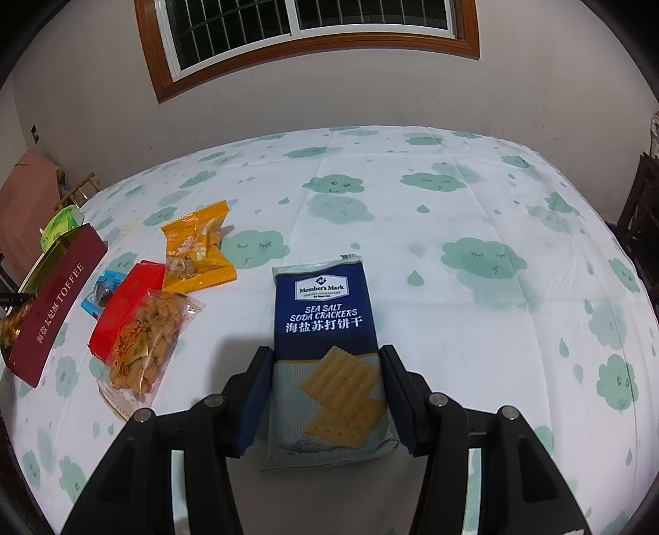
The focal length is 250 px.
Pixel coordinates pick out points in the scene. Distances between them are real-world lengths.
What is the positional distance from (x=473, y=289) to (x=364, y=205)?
123mm

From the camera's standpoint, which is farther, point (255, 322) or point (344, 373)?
point (255, 322)

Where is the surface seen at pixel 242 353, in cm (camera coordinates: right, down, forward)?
(-4.8, 4.0, 14.0)

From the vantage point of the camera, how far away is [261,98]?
34.80 inches

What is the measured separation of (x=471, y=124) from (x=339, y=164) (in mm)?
1003

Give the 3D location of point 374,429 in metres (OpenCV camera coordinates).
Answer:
(0.020, 0.059, 0.090)

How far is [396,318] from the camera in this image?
0.142 metres

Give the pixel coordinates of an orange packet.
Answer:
(195, 252)

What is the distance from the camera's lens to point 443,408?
0.220 ft

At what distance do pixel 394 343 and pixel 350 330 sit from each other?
29 mm

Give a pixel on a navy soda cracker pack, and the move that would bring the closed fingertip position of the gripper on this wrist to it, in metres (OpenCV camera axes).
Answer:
[327, 330], offset (0.000, -0.014, -0.006)

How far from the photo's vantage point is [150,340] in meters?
0.132

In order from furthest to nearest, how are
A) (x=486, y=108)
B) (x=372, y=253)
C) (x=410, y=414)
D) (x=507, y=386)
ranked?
1. (x=486, y=108)
2. (x=372, y=253)
3. (x=507, y=386)
4. (x=410, y=414)

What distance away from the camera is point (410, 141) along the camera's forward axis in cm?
33.3

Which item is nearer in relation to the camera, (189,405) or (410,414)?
(410,414)

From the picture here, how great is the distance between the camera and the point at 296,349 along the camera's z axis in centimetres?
11.7

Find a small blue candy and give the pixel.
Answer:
(101,291)

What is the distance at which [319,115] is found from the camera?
934 mm

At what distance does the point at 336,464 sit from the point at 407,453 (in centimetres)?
3.3

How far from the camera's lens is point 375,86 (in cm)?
79.5

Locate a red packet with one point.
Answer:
(127, 300)
